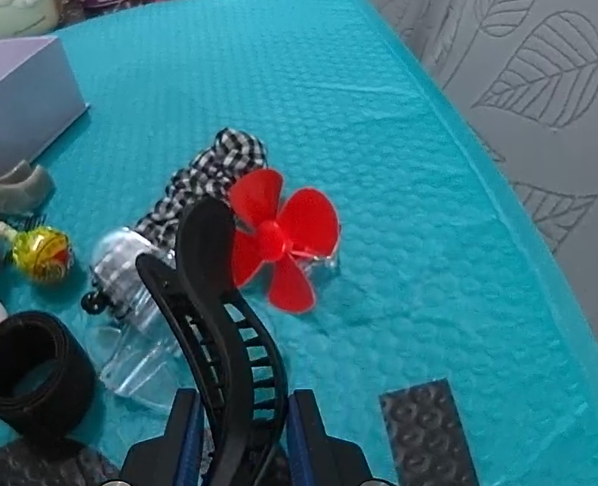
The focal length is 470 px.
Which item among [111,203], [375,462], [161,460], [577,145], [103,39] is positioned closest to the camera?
[161,460]

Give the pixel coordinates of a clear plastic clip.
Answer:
[134, 317]

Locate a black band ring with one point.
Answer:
(36, 373)

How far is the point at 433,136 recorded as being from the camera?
22.4 centimetres

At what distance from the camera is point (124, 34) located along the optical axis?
1.116 ft

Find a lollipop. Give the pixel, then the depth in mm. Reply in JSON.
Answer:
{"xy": [40, 253], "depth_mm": 167}

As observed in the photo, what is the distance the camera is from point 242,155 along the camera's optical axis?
0.189 metres

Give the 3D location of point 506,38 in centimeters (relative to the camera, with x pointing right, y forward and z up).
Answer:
(18.2, 34.6, 17.8)

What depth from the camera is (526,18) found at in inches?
12.79

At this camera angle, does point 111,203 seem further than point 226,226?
Yes

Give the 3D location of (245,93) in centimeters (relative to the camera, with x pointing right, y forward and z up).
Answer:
(-3.0, 26.7, 8.9)

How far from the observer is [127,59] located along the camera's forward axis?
31.7 centimetres

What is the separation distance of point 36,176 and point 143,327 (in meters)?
0.125

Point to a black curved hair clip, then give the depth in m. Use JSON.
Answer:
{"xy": [225, 339], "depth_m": 0.110}

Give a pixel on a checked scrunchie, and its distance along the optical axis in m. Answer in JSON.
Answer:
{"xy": [217, 166], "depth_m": 0.189}

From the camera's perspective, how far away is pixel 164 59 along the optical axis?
1.007ft

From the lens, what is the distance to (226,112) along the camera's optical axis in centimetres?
25.7

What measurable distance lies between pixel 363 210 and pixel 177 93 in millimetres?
152

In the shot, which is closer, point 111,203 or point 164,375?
point 164,375

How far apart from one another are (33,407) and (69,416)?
0.053ft

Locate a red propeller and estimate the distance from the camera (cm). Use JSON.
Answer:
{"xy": [282, 238], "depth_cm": 16.3}

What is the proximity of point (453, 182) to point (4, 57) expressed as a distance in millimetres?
310

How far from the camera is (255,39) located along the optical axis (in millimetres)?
310
